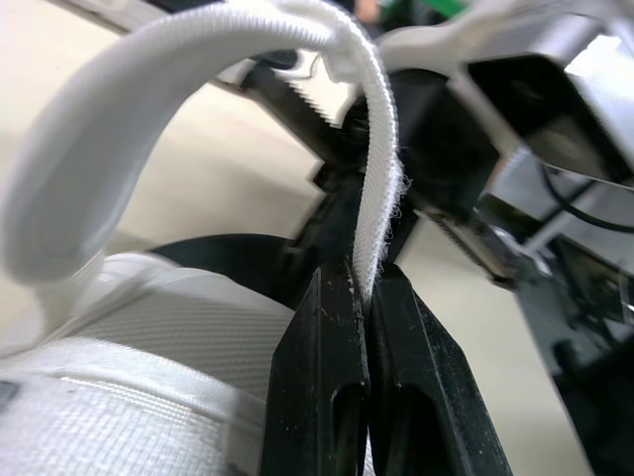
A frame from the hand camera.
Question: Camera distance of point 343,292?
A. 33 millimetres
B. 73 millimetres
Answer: B

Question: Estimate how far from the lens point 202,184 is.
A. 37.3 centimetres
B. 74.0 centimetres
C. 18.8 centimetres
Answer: C

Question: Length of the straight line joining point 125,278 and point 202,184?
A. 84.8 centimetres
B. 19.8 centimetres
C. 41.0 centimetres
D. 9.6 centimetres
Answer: D

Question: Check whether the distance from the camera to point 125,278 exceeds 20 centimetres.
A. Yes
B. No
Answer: B

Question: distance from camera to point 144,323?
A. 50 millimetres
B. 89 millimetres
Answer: B

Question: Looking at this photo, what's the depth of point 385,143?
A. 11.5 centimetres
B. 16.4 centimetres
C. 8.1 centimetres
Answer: C

